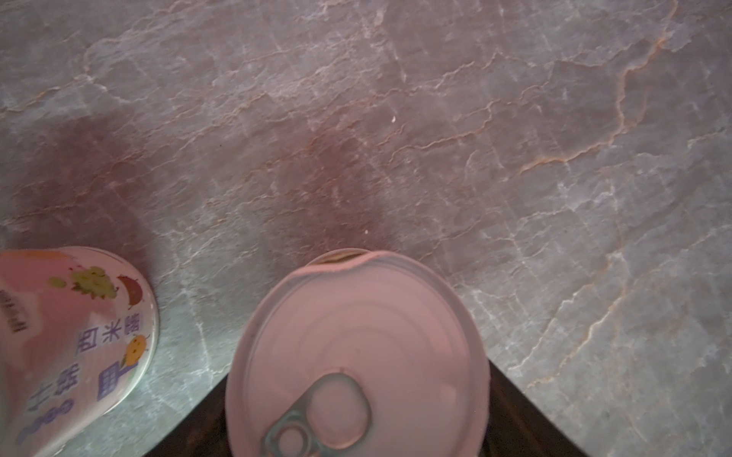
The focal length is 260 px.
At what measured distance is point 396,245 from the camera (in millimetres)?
141

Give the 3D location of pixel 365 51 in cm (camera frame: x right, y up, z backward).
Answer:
(0.2, 9.3, -14.9)

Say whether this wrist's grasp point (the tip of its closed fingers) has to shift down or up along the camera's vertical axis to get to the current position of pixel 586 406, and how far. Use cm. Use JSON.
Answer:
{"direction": "down", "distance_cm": 4.7}

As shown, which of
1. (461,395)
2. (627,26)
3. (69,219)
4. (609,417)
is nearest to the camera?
(461,395)

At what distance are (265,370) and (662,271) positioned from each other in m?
0.233

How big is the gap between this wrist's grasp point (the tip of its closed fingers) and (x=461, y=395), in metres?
0.042

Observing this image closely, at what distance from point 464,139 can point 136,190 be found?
17.8 cm

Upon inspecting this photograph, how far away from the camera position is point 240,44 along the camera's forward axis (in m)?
0.140

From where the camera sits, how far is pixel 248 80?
0.139m

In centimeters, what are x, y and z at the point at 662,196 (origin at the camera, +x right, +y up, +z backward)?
(19.4, 1.7, -16.5)

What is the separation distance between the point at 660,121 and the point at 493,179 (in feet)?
0.419

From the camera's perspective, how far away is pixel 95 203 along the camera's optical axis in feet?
0.412

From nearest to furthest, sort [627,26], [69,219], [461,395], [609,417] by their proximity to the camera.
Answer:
[461,395]
[69,219]
[609,417]
[627,26]

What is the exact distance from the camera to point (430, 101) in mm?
151

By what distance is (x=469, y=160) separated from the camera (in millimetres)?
151

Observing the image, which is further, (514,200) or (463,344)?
(514,200)

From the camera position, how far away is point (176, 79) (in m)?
0.135

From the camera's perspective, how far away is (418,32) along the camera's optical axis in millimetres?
154

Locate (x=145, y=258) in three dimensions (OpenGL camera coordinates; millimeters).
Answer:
(-106, -16, -126)

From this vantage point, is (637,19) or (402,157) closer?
(402,157)

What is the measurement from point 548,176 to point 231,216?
0.184 m

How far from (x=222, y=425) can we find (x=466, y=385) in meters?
0.064

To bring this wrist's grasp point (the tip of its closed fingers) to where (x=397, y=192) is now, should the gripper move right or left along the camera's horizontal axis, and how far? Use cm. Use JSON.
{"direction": "right", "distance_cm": 1.9}

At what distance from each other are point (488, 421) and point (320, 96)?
0.149 meters

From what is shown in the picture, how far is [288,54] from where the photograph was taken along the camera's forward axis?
5.64 inches

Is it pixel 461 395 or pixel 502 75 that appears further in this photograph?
pixel 502 75

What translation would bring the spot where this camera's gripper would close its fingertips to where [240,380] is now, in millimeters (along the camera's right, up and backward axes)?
(-30, 15, 33)
